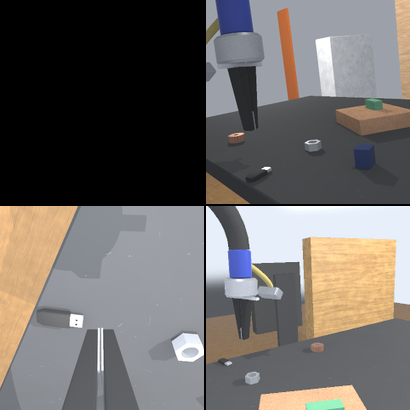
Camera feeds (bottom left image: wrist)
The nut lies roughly 4.1 in from the fingertips.
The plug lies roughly 2.8 in from the fingertips.
